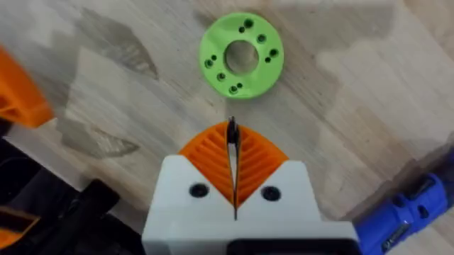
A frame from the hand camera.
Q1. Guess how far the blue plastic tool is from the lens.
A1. 0.331 m

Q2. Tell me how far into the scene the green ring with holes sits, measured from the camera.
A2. 0.273 m

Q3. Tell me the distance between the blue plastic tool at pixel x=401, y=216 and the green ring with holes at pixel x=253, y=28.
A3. 0.298 m

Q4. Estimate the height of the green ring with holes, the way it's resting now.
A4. 0.019 m

